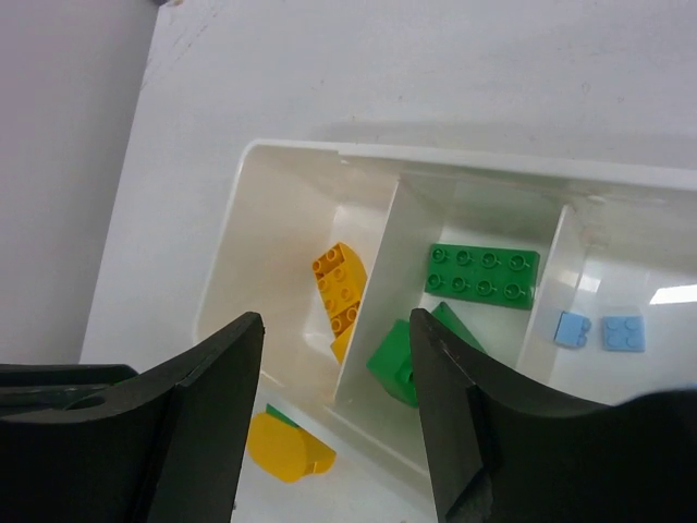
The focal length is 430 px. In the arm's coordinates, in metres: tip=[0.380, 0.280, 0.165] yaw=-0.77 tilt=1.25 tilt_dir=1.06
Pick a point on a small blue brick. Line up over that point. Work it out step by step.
Small blue brick: pixel (574, 326)
Spot straight below the gripper: (485, 347)
Gap right in the image ≈ 0.053 m
Gap up in the image ≈ 0.006 m
Image right, in the arm's axes = (cos(yaw), sin(yaw)) = (cos(-0.77), sin(-0.77)) = (0.718, -0.696)
Image up, in the arm's axes = (-sin(yaw), cos(yaw)) = (0.696, 0.718)
Move = gap right * image right + gap up * image up = 0.053 * (0.718, -0.696) + 0.006 * (0.696, 0.718) = (0.042, -0.033) m
Goal = tip + move = (0.380, 0.280) + (0.042, -0.033) = (0.422, 0.247) m
Length of the move = sqrt(0.042^2 + (-0.033)^2) = 0.053 m
Lined up to begin with (within 0.02 m)? 0.053 >= 0.02, so no
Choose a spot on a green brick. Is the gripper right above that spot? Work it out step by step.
Green brick: pixel (497, 277)
Spot straight below the gripper: (485, 347)
Gap right in the image ≈ 0.018 m
Gap up in the image ≈ 0.037 m
Image right, in the arm's axes = (cos(yaw), sin(yaw)) = (cos(-0.77), sin(-0.77)) = (0.718, -0.696)
Image up, in the arm's axes = (-sin(yaw), cos(yaw)) = (0.696, 0.718)
Move = gap right * image right + gap up * image up = 0.018 * (0.718, -0.696) + 0.037 * (0.696, 0.718) = (0.039, 0.014) m
Goal = tip + move = (0.380, 0.280) + (0.039, 0.014) = (0.419, 0.294) m
Length of the move = sqrt(0.039^2 + 0.014^2) = 0.041 m
Lined up (within 0.02 m)? 0.041 >= 0.02, so no
